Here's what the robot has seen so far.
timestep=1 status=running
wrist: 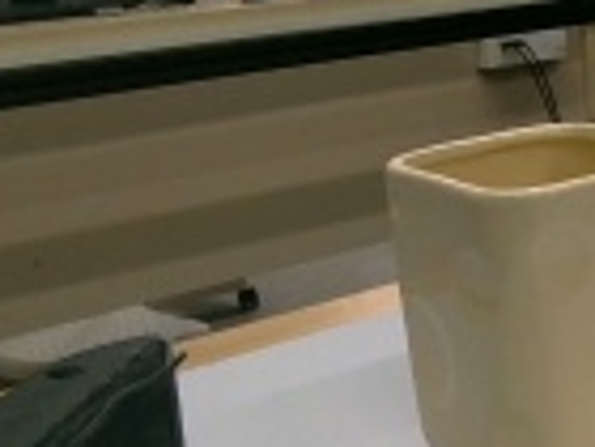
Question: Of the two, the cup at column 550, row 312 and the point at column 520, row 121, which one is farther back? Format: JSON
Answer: {"estimate": "point at column 520, row 121"}

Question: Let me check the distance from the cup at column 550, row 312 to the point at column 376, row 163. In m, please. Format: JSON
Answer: {"estimate_m": 1.34}

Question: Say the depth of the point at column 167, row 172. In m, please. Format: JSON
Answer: {"estimate_m": 1.48}

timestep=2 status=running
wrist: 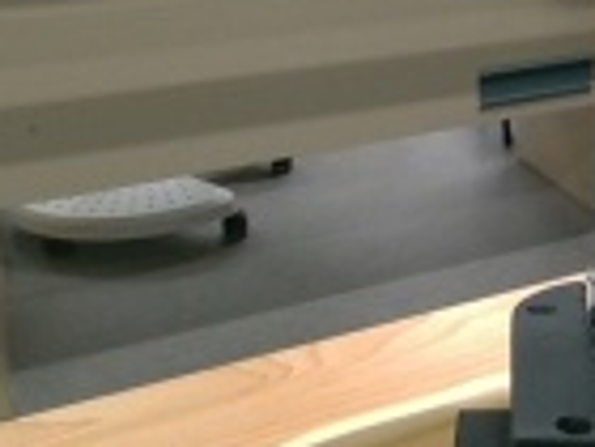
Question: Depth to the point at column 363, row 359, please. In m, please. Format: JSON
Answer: {"estimate_m": 0.42}

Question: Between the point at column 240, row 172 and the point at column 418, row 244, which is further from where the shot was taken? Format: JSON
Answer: {"estimate": "point at column 240, row 172"}

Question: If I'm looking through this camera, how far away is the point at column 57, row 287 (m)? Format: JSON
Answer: {"estimate_m": 1.81}

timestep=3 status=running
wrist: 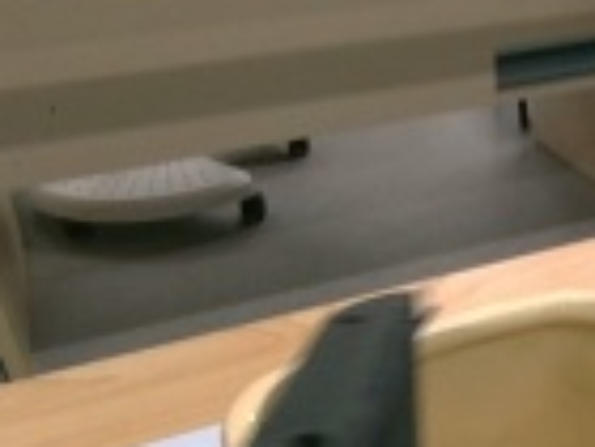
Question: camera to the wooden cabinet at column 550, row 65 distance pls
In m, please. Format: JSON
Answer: {"estimate_m": 1.46}

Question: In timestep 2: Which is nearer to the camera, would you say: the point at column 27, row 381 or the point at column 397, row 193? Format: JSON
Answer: {"estimate": "point at column 27, row 381"}

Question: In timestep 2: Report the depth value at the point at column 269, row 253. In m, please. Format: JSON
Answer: {"estimate_m": 1.83}

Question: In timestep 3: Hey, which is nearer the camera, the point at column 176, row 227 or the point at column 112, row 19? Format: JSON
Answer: {"estimate": "point at column 112, row 19"}

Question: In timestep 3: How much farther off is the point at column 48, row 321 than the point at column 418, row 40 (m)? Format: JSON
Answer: {"estimate_m": 0.27}

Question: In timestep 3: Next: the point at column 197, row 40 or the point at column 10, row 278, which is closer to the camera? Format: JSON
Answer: {"estimate": "point at column 197, row 40"}

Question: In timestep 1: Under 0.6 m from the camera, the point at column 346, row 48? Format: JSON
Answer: {"estimate": false}

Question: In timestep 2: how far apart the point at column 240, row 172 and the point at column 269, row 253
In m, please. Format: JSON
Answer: {"estimate_m": 0.42}

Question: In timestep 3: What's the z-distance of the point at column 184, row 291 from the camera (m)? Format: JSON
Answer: {"estimate_m": 1.69}

